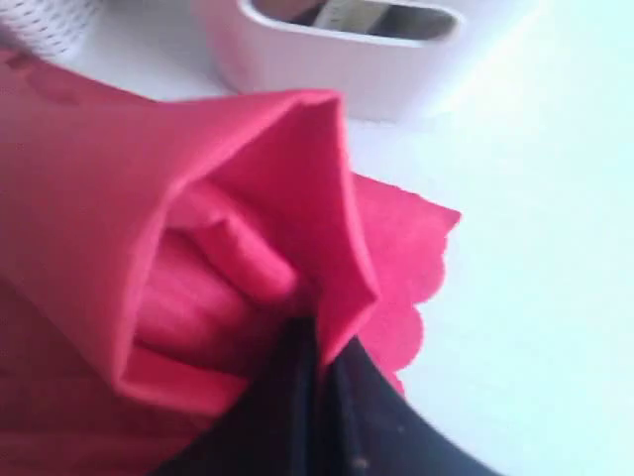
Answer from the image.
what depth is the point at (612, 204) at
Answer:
265 millimetres
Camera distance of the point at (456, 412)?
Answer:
239 millimetres
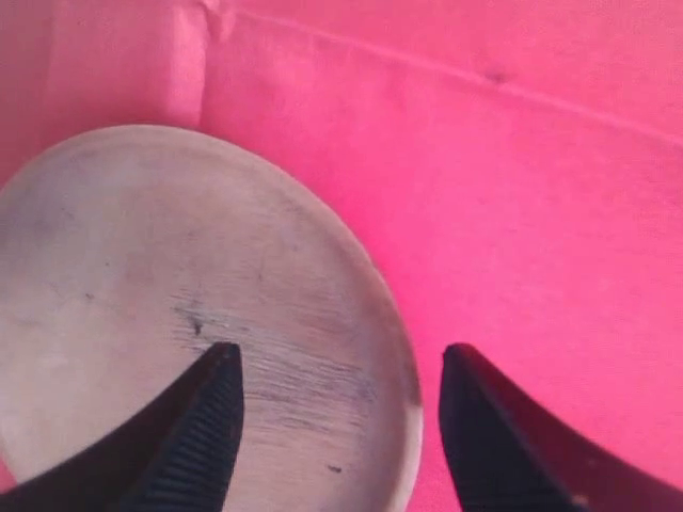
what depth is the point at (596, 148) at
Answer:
122 millimetres
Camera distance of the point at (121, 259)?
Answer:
157 millimetres
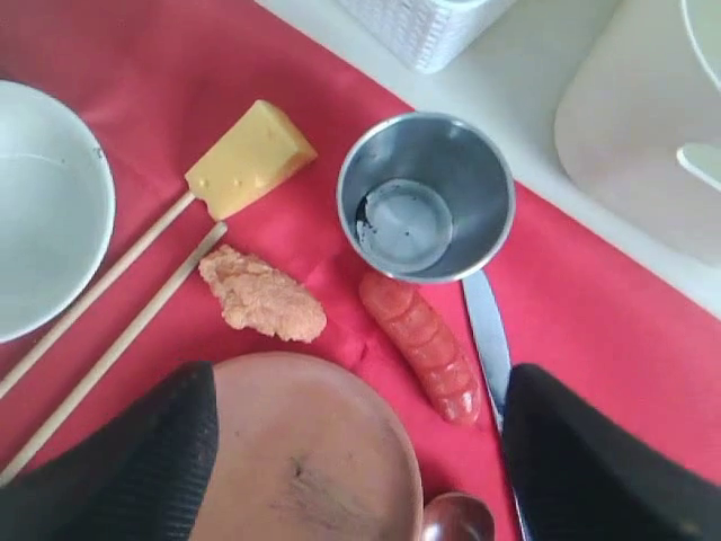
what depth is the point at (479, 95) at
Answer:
333 millimetres
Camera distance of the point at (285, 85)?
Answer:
323 millimetres
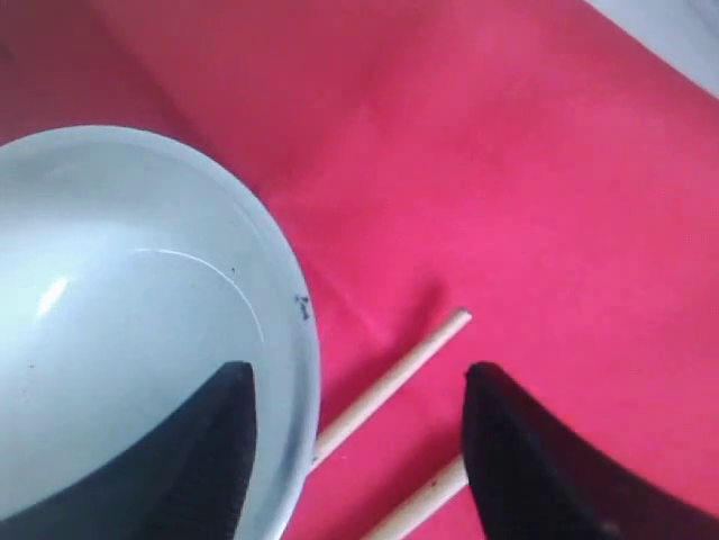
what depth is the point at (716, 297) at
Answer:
157 millimetres
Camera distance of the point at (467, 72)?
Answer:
182 millimetres
